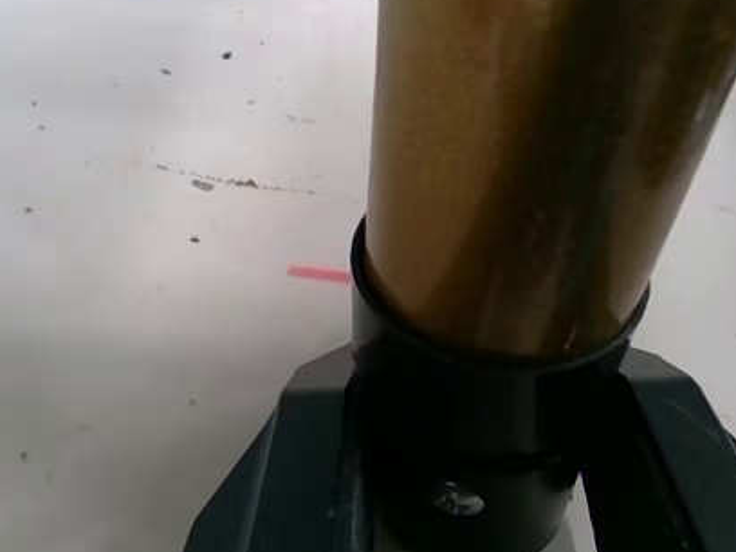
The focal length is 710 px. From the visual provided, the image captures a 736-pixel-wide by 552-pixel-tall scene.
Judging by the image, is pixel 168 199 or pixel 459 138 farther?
pixel 168 199

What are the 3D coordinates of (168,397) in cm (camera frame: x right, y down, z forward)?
(-2.9, 1.8, 10.5)

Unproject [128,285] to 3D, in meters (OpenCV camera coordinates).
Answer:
(-0.040, 0.002, 0.120)

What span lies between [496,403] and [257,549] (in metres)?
0.025

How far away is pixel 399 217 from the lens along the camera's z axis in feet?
0.207

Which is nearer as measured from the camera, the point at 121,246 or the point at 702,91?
the point at 702,91

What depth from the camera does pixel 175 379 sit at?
0.108 metres

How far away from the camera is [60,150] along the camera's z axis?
0.464 feet

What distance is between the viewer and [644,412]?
2.75 inches

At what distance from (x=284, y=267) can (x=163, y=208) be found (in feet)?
0.088

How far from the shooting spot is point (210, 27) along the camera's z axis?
0.569ft

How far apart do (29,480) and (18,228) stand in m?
0.050

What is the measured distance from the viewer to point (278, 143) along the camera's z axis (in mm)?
149

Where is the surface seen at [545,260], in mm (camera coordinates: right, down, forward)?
(15, -1, 58)

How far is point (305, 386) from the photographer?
0.076 m

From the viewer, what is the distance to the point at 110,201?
0.438ft

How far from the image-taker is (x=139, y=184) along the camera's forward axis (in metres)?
0.137

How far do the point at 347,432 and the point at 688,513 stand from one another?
32 mm

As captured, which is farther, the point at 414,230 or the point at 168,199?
the point at 168,199

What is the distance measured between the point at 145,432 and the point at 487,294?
61mm

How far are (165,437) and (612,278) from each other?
6.7 cm
